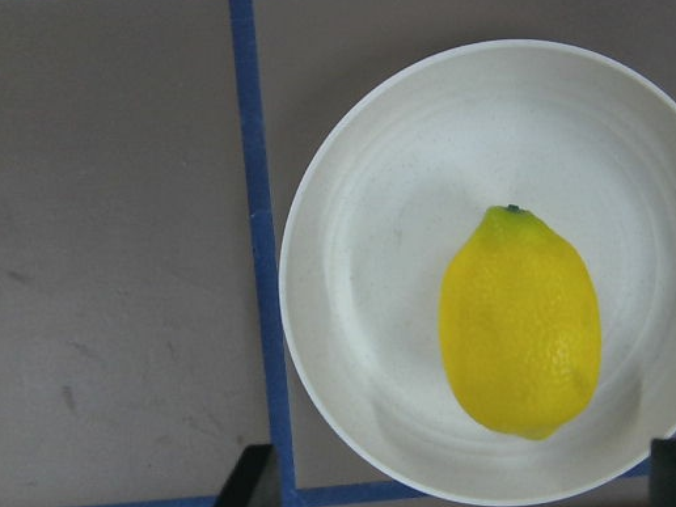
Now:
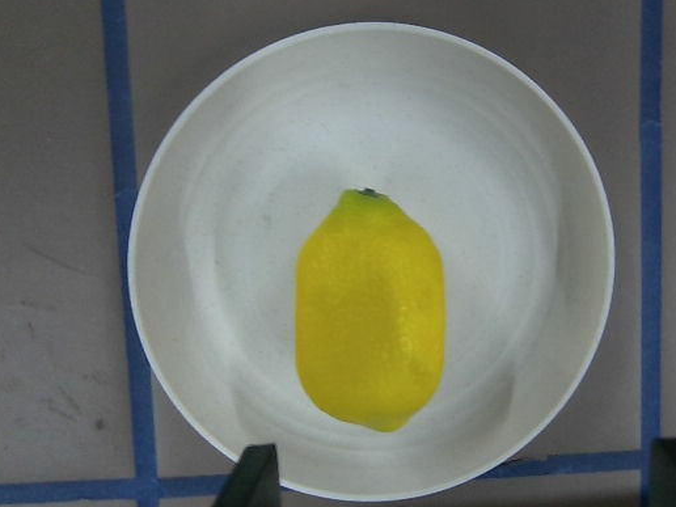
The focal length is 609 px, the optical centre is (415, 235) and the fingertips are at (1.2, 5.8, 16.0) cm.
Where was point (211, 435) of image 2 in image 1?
[360, 447]
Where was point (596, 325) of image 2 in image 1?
out of view
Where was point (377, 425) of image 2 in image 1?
[531, 434]
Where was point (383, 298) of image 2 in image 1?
[549, 316]
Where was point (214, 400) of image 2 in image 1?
[356, 412]
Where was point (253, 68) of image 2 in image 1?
[393, 89]
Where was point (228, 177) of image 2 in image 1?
[361, 195]
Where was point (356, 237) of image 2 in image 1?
[516, 256]
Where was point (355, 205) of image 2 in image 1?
[506, 223]
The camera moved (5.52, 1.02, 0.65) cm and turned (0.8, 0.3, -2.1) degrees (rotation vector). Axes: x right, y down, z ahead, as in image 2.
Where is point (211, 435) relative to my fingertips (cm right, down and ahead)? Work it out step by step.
In image 1: (360, 447)
Lens distortion: small
Without the rotation = (360, 447) rotated by (-0.8, -0.3, 2.1) degrees = (349, 454)
Disparity in x = 349 - 211 = 138 px
Pixels from centre = 349 - 415 = -66 px
Depth = (focal length * move right - pixels from centre * move ahead) / disparity = (609 * 5.52 - (-66) * 0.65) / 138 = (3361.68 - (-42.9)) / 138 = 3404.58 / 138 = 24.7 cm
Right of the camera = (x - centre x) * depth / focal length = (211 - 415) * 24.7 / 609 = -8.3 cm
Down from the camera = (y - centre y) * depth / focal length = (435 - 235) * 24.7 / 609 = 8.1 cm
From the fingertips = (right, down, depth) - fingertips = (-8.3, 8.1, 24.7) - (1.2, 5.8, 16.0) = (-9.5, 2.3, 8.7) cm
Between the fingers? no
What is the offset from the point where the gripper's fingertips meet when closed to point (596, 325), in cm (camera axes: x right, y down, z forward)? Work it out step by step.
In image 1: out of view, so can't triangulate
Estimated depth: about 25.6 cm
Right of the camera = (x - centre x) * depth / focal length = (596 - 415) * 25.6 / 609 = 7.6 cm
Down from the camera = (y - centre y) * depth / focal length = (325 - 235) * 25.6 / 609 = 3.8 cm
From the fingertips = (right, down, depth) - fingertips = (7.6, 3.8, 25.6) - (1.2, 5.8, 16.0) = (6.4, -2.0, 9.6) cm
Between the fingers? no
